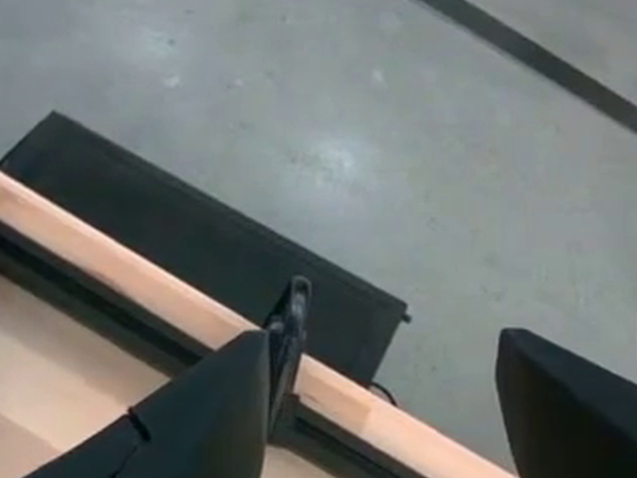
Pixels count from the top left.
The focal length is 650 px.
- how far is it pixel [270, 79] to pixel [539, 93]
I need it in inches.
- 24 inches
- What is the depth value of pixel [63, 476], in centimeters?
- 6 centimeters
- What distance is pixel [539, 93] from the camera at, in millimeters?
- 1481 millimeters
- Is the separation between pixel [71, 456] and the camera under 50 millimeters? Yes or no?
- no
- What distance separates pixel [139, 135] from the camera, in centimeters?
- 127 centimeters
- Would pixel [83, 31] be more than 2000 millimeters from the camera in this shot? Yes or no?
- no
